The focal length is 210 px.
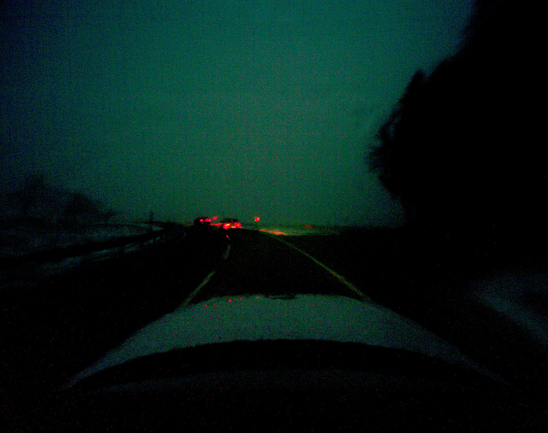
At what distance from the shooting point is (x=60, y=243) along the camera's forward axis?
14.2m

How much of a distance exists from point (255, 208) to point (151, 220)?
14.4 meters

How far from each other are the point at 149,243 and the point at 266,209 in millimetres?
15100

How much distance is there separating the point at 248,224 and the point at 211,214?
16.5 metres

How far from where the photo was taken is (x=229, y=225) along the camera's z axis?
21.5 meters

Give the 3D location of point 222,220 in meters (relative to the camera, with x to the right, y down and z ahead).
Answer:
(-9.40, 0.84, 35.00)

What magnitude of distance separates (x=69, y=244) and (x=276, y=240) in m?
14.2

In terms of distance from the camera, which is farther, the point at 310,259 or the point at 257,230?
the point at 257,230

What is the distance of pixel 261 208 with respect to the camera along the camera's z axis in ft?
82.8

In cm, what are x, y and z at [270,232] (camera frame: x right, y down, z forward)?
(-74, 164, 2021)

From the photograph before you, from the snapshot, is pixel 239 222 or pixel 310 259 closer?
pixel 310 259

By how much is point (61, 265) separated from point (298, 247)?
1059 cm

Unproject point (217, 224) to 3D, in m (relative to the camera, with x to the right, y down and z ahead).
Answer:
(-11.62, 1.63, 39.30)

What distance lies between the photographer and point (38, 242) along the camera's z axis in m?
14.6

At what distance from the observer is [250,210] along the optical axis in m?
25.1

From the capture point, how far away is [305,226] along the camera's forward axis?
22.1 m

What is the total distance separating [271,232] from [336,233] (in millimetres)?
7382

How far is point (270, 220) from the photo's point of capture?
25.2 meters

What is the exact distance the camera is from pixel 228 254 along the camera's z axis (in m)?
8.90

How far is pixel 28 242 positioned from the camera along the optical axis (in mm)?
13987
